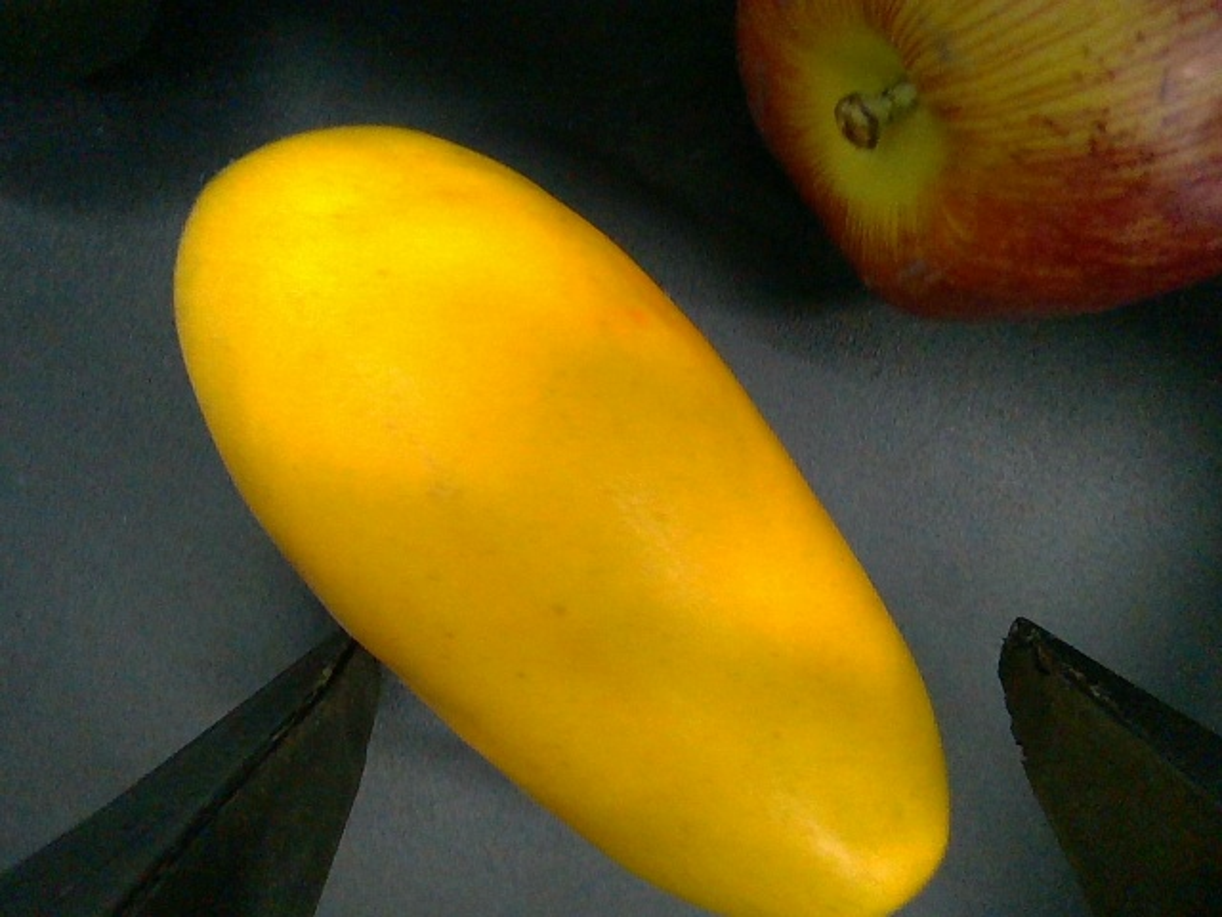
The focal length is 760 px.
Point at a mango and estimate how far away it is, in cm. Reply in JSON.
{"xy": [554, 518], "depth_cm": 7.5}
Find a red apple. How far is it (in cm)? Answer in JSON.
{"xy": [993, 151], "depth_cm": 7.7}
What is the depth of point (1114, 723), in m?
0.079
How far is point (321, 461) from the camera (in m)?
0.076
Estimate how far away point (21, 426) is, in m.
0.126
